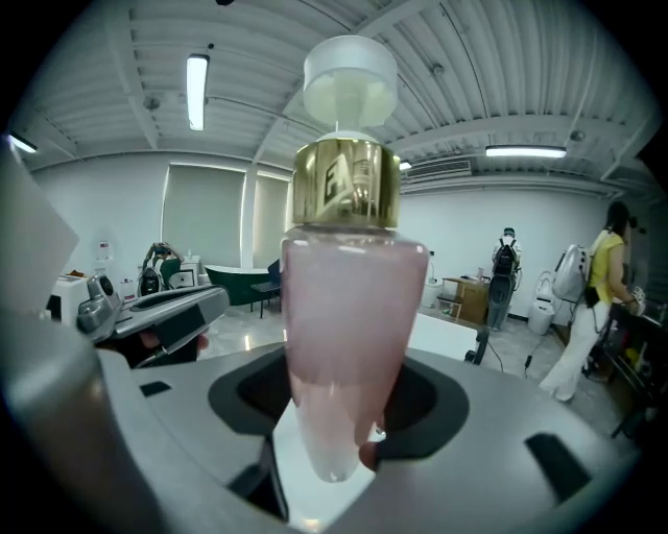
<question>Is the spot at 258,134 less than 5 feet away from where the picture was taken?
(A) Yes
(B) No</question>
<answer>B</answer>
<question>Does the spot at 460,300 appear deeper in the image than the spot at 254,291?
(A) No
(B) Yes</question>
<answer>A</answer>
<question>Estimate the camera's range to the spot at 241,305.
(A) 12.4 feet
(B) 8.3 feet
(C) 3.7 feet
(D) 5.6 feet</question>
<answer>B</answer>
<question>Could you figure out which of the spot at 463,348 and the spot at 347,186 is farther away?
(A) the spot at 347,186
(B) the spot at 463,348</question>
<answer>B</answer>
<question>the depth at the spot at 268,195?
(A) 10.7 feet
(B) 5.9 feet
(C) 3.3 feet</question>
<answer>A</answer>
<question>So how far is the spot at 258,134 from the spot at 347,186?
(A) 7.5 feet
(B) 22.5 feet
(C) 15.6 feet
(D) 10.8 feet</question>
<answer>D</answer>
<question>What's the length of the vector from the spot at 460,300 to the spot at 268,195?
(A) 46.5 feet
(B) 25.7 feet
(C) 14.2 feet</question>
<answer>C</answer>
